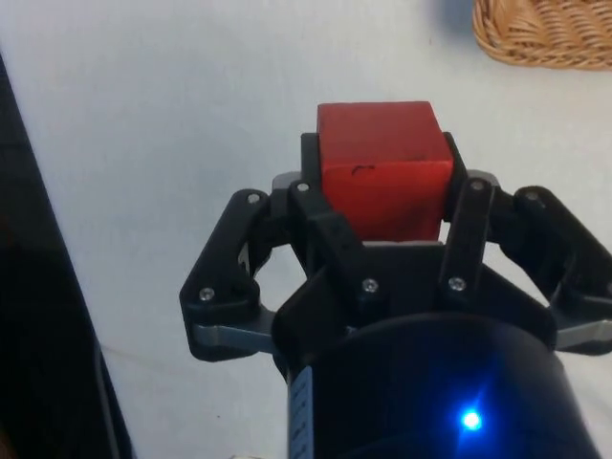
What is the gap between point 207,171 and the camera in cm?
52.0

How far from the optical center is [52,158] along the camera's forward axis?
51.5cm

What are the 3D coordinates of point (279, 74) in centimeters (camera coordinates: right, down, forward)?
(-2.2, -13.1, 46.2)

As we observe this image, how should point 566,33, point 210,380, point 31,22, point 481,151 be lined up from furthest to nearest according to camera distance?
point 210,380
point 481,151
point 31,22
point 566,33

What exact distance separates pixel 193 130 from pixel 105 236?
15.3 centimetres

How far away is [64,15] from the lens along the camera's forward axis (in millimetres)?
438

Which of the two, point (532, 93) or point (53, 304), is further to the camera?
point (53, 304)

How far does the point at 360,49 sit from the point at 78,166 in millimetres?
267

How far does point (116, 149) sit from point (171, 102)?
0.231 ft

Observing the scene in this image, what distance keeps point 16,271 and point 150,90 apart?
1276mm

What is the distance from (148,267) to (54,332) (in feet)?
3.126

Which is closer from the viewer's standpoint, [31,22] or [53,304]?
[31,22]

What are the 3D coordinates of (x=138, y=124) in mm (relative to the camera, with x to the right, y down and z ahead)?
(-143, -97, 493)

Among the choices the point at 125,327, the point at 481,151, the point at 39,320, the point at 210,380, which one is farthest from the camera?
the point at 39,320

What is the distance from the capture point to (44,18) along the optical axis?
0.440 metres

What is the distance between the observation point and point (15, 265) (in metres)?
1.566

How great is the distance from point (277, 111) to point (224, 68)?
55mm

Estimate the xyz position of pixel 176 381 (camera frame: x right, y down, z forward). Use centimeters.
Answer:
(-15.9, 17.0, 70.4)

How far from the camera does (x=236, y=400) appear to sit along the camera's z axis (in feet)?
2.380

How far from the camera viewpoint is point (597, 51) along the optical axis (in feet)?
1.263

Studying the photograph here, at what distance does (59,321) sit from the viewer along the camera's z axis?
4.730 feet

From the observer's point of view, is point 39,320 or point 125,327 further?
point 39,320

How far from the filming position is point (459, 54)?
449 millimetres
